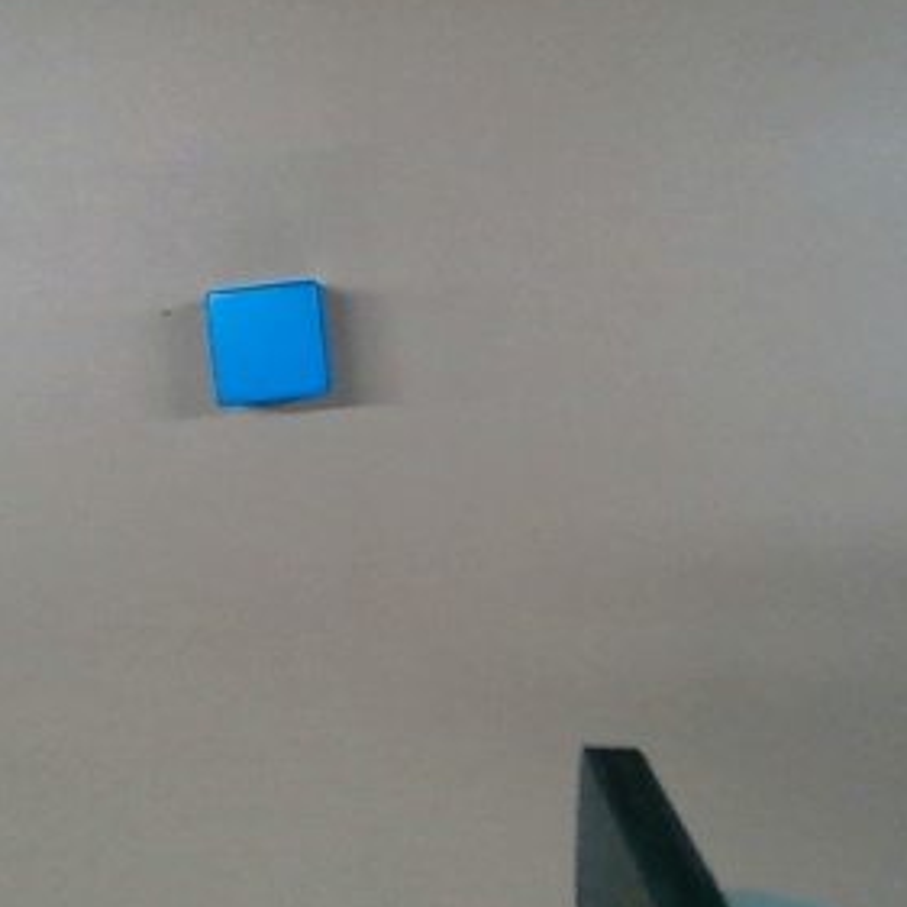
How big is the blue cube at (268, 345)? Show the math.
Actual span ≈ 5.1 cm
Edge pixels: (262, 286), (275, 405)
Span in the image = √((275 − 262)² + (405 − 286)²) = 120 px
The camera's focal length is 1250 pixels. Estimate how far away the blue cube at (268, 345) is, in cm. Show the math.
Distance from the camera = focal length × actual span / span in the image = 1250 × 5.1 / 120 = 53.1 cm
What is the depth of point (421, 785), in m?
0.584
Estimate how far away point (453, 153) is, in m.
0.581
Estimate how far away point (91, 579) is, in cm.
59.0
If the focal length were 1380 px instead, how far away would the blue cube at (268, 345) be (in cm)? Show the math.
Distance from the camera = focal length × actual span / span in the image = 1380 × 5.1 / 120 = 58.6 cm
